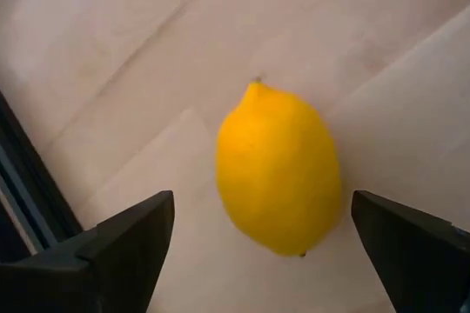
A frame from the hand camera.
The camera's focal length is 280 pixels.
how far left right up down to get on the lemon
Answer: That's 3 millimeters right and 20 millimeters up.
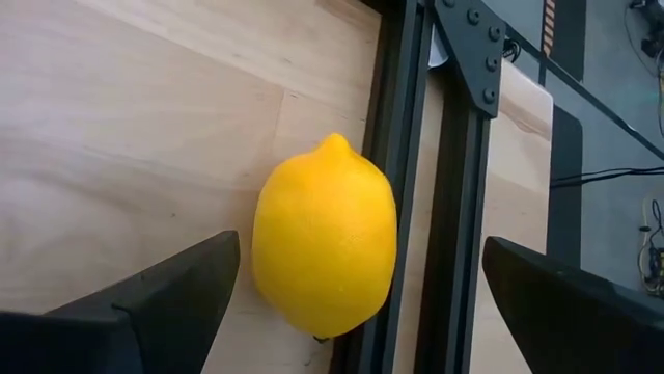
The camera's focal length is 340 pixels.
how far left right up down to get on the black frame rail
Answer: That's 22 millimeters right and 11 millimeters up.
